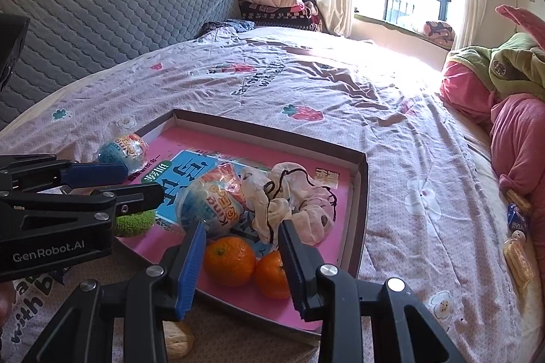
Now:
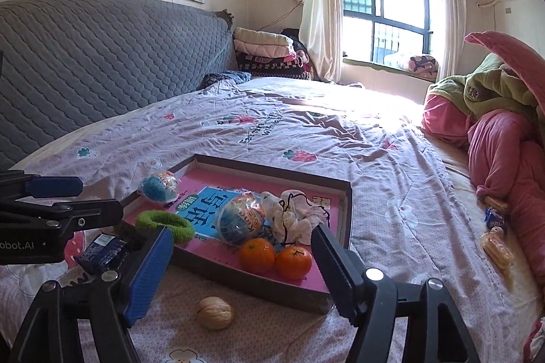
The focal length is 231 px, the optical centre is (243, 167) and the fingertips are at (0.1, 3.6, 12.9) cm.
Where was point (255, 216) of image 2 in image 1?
[230, 203]
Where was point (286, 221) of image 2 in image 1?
[272, 216]
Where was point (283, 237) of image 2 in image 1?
[267, 239]
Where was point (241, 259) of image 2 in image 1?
[207, 267]
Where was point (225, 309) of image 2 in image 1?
[178, 340]
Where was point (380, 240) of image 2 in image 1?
[397, 238]
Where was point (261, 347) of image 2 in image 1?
out of view
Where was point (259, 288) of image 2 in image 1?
[228, 309]
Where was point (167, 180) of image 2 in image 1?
[129, 146]
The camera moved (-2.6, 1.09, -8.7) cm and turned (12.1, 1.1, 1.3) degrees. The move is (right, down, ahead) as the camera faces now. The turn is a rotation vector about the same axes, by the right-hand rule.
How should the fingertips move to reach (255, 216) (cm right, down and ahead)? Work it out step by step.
In image 1: (230, 203)
Lens distortion: small
Corrected for the turn = (230, 203) rotated by (-12.1, -1.1, -1.3) degrees = (226, 256)
Parallax in y = 256 − 216 = 40 px
Pixels from centre = 256 − 167 = 89 px
Depth = (focal length × move down − pixels from centre × move ahead) / parallax = (231 × 1.09 − 89 × (-8.7)) / 40 = (251.79 − (-774.3)) / 40 = 1026.09 / 40 = 25.7 cm
Right of the camera = (x − centre x) × depth / focal length = (255 − 243) × 25.7 / 231 = 1.3 cm
Down from the camera = (y − centre y) × depth / focal length = (216 − 167) × 25.7 / 231 = 5.5 cm
From the fingertips = (right, down, depth) − fingertips = (1.3, 5.5, 25.7) − (0.1, 3.6, 12.9) = (1.2, 1.9, 12.8) cm
Between the fingers? no
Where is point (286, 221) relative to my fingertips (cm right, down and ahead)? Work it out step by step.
In image 1: (272, 216)
Lens distortion: small
Corrected for the turn = (272, 216) rotated by (-12.1, -1.1, -1.3) degrees = (271, 269)
Parallax in y = 269 − 221 = 48 px
Pixels from centre = 269 − 167 = 102 px
Depth = (focal length × move down − pixels from centre × move ahead) / parallax = (231 × 1.09 − 102 × (-8.7)) / 48 = (251.79 − (-887.4)) / 48 = 1139.19 / 48 = 23.7 cm
Right of the camera ≈ 4.5 cm
Down from the camera ≈ 5.7 cm
From the fingertips = (right, down, depth) − fingertips = (4.5, 5.7, 23.7) − (0.1, 3.6, 12.9) = (4.4, 2.1, 10.8) cm
Between the fingers? no
